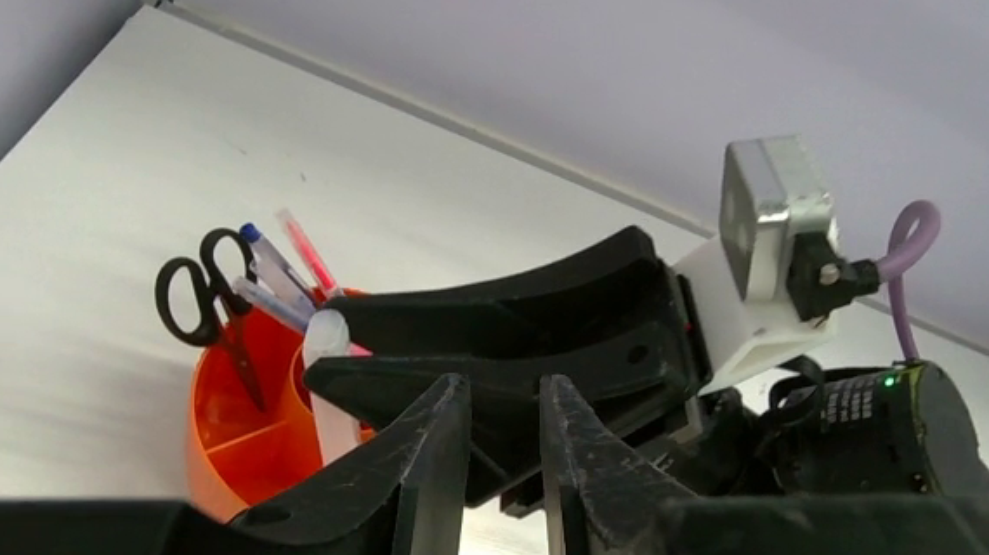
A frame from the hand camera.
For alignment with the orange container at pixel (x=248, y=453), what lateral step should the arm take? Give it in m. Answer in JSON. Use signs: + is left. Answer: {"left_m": 0.141}
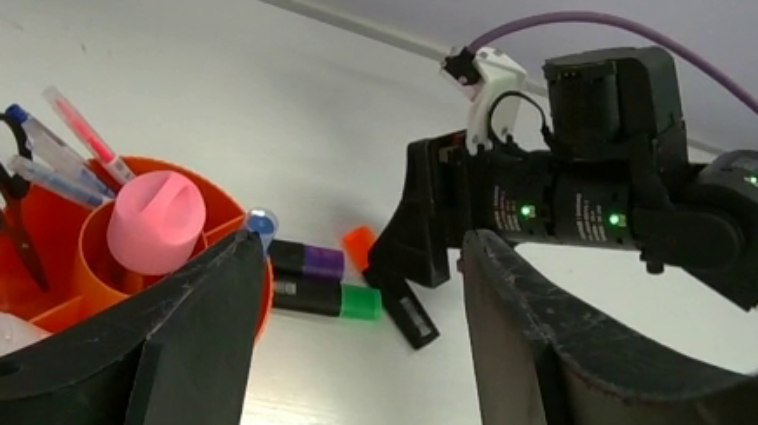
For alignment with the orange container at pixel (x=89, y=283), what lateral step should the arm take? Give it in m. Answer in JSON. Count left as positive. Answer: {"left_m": 0.132}
